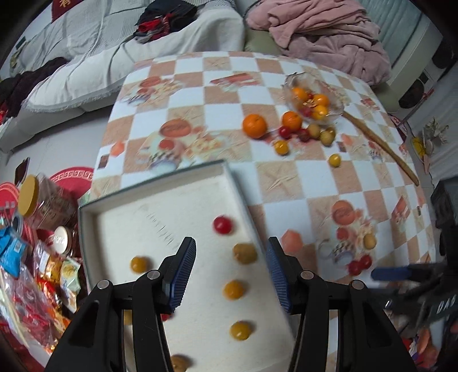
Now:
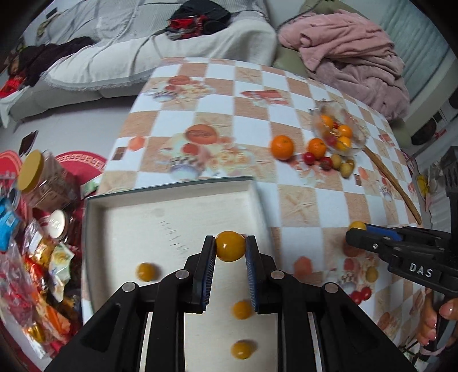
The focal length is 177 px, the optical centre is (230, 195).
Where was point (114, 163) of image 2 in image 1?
[100, 171]
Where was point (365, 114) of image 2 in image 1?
[344, 82]
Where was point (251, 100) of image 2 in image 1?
[221, 86]
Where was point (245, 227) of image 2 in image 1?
[226, 208]
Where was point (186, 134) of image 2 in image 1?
[161, 131]
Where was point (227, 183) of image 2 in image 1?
[202, 169]
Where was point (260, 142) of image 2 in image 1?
[233, 125]
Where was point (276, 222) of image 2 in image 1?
[258, 199]
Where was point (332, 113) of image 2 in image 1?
[306, 85]
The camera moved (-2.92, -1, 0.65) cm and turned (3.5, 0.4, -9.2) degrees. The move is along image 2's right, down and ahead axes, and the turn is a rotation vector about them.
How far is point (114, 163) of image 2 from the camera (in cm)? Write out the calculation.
Match in image 1: (100, 171)
Lens distortion: too large to triangulate
Estimated depth ≈ 22.3 cm
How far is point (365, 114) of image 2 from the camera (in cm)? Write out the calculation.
Match in image 1: (344, 82)
Lens distortion: too large to triangulate
Estimated depth ≈ 39.7 cm
